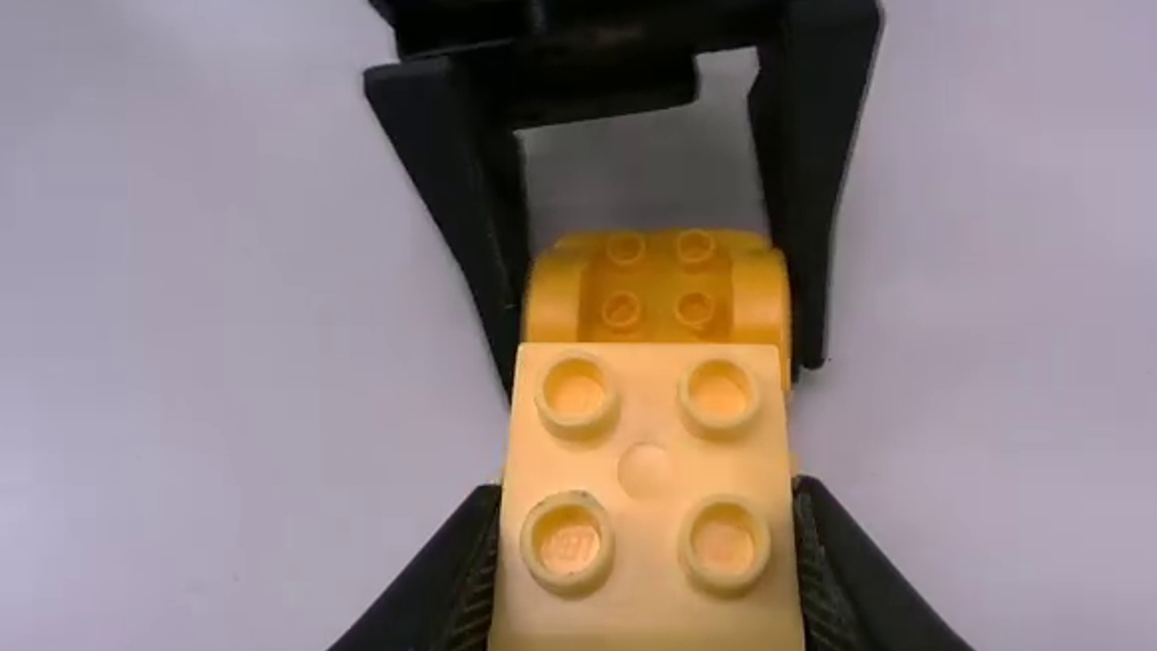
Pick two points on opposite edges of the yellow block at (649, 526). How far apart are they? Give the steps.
True span ≈ 3.1 cm
Opposite edges: (500, 526), (791, 526)
Span in pixels = 791 - 500 = 291 px
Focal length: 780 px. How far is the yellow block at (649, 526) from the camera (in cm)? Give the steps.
Distance = focal length * true span / span in pixels = 780 * 3.1 / 291 = 8.3 cm
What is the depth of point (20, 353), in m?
0.202
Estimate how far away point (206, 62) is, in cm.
26.1
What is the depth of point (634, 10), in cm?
14.8
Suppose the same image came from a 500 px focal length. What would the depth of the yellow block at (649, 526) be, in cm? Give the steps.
Distance = focal length * true span / span in pixels = 500 * 3.1 / 291 = 5.3 cm
